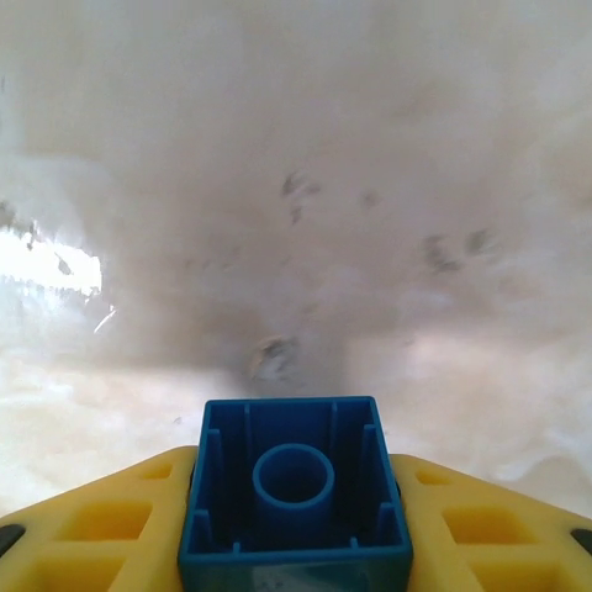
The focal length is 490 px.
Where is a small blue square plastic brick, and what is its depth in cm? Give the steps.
Position in the image: (296, 508)
Edges: (190, 494), (398, 494)
Size in the image = 398 - 190 = 208 px
Physical size: about 3.2 cm
Distance = focal length * physical size / size in the image = 490 * 3.2 / 208 = 7.5 cm
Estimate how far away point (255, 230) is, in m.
0.101
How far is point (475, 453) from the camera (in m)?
0.146
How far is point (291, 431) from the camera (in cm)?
9.2
